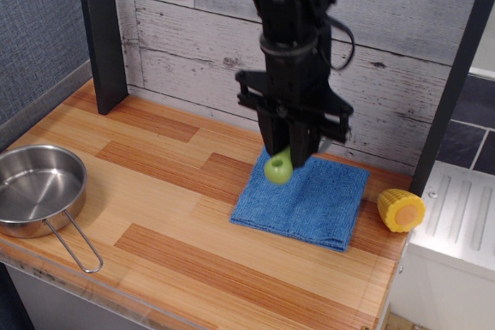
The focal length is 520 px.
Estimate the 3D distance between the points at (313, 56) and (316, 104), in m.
0.03
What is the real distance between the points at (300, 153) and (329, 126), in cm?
3.6
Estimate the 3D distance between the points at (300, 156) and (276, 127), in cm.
3.2
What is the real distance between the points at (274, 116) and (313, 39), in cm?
7.3
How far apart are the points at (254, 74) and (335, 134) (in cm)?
8.3
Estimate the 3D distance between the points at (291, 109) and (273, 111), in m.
0.01
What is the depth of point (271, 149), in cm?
43.9
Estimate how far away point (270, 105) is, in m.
0.41
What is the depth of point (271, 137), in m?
0.43
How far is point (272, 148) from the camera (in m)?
0.44
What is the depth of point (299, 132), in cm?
40.0
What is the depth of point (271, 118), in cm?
41.5
